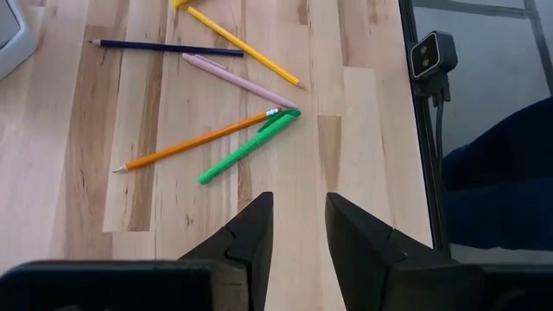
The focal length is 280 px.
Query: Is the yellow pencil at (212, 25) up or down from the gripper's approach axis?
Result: up
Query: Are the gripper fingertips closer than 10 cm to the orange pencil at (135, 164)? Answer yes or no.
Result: no
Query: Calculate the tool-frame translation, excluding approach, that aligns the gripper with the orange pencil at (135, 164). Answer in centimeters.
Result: left 16.1 cm, then down 5.1 cm
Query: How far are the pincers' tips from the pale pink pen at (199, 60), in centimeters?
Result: ~27.7 cm
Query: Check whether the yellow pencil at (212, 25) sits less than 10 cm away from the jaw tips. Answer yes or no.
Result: no
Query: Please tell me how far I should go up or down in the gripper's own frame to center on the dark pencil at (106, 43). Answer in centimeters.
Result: up 7.0 cm
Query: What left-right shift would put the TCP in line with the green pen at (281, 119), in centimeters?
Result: left 0.8 cm
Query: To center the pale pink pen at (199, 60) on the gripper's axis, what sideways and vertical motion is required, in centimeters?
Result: left 10.5 cm, then up 5.1 cm
